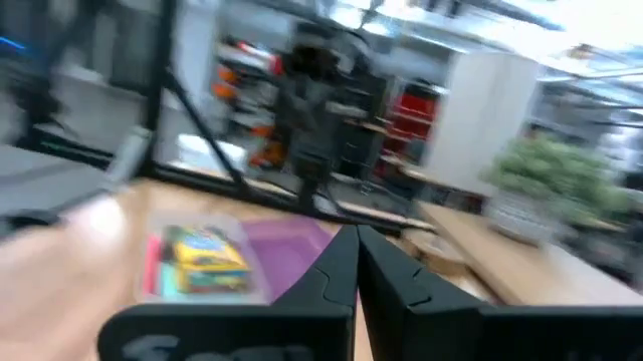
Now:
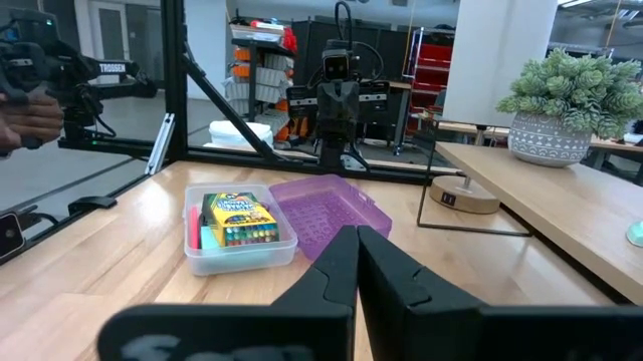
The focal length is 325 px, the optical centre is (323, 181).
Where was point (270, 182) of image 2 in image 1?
[241, 216]
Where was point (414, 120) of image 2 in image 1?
[382, 162]
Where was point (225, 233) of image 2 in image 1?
[189, 276]
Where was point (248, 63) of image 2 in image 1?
[230, 84]
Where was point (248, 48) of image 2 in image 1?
[232, 69]
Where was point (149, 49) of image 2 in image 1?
[127, 51]
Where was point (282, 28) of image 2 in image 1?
[269, 56]
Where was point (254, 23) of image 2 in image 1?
[242, 46]
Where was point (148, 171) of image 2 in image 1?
[104, 187]
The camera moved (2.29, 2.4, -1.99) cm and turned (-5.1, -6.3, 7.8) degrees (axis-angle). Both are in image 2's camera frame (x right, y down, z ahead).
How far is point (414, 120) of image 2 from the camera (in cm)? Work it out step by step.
Match in image 1: (382, 162)
Lens distortion: small
Without the rotation = (382, 162) rotated by (5.1, 6.3, -7.8) degrees = (415, 121)
Parallax in x = 415 - 414 = 1 px, too small to triangulate
Estimated depth ~ 365.3 cm
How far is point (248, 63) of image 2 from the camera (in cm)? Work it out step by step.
Match in image 1: (230, 84)
Lens distortion: small
Without the rotation = (230, 84) rotated by (5.1, 6.3, -7.8) degrees = (251, 66)
Parallax in x = 251 - 248 = 3 px, too small to triangulate
Estimated depth ~ 251.9 cm
